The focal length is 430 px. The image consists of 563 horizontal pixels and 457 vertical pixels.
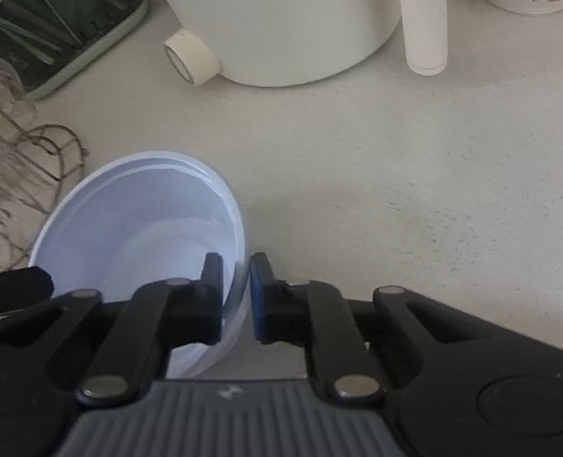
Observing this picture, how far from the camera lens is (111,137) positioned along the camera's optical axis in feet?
1.01

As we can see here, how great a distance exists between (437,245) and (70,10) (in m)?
0.36

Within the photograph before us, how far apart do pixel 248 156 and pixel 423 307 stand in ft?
0.62

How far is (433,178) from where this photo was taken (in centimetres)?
21.9

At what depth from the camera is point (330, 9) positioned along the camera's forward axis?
0.22m

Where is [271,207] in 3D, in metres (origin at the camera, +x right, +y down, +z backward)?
(-0.005, -0.012, -0.240)

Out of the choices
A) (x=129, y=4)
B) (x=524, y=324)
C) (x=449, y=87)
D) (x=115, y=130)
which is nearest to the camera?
(x=524, y=324)

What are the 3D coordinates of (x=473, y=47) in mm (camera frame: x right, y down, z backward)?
(133, -115, -248)

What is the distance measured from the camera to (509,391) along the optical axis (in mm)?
58

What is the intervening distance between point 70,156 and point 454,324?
1.029 feet

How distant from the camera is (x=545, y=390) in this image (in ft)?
0.18

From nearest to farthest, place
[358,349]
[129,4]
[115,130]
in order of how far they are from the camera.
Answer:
1. [358,349]
2. [115,130]
3. [129,4]

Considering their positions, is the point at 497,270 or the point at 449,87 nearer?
the point at 497,270

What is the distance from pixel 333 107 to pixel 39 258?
19.1 centimetres

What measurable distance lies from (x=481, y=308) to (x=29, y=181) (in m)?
0.28

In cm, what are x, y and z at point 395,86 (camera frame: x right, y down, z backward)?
(7.3, -8.7, -25.3)

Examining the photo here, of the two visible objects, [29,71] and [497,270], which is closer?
[497,270]

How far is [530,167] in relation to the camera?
0.20 m

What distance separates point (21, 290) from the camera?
15.5cm

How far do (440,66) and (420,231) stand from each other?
95 mm

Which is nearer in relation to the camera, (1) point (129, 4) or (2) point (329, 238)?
(2) point (329, 238)

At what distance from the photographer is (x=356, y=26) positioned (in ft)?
0.78

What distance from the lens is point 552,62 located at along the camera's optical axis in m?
0.23
